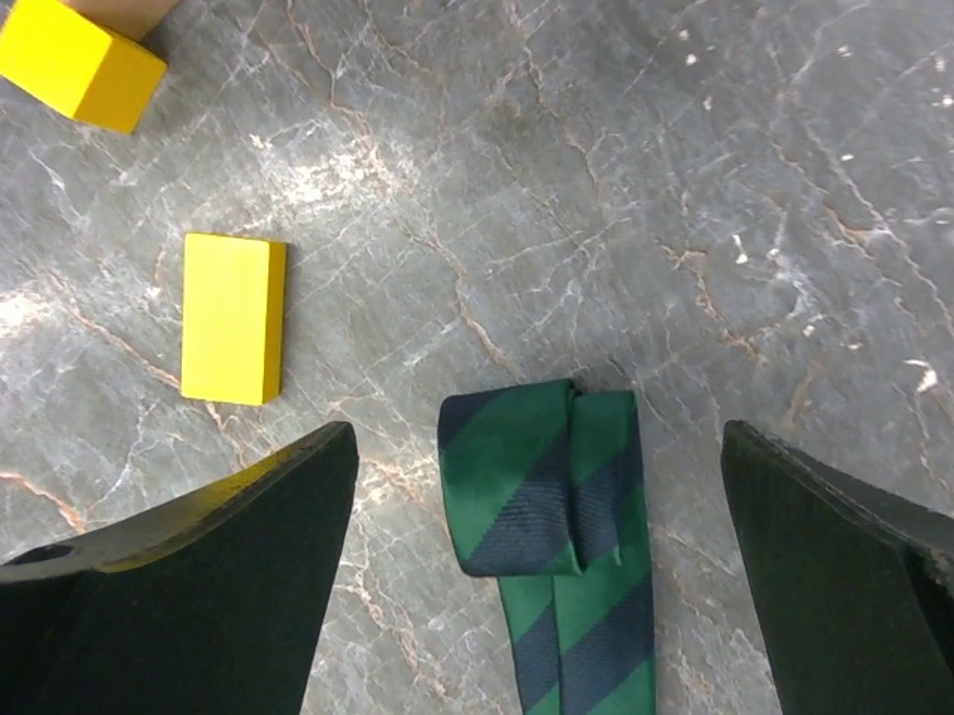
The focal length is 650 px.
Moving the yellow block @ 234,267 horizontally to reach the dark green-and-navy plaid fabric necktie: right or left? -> right
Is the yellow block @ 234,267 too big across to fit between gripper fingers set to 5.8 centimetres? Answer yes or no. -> no
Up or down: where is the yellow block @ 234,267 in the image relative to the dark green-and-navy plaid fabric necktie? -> up
